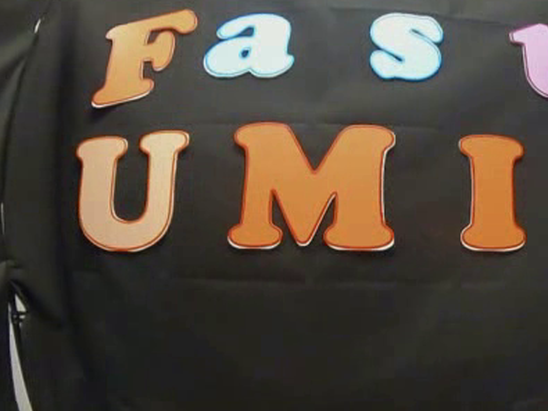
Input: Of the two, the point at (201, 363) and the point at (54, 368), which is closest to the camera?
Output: point at (201, 363)
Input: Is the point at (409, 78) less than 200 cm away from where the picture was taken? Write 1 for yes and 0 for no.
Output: 1
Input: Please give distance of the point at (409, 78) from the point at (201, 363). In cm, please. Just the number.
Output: 98.5
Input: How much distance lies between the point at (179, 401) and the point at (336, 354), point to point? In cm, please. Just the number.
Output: 45.2
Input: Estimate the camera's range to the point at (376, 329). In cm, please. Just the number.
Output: 100.5
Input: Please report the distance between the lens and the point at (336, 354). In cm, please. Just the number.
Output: 100.7
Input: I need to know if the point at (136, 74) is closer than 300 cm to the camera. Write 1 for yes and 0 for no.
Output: 1
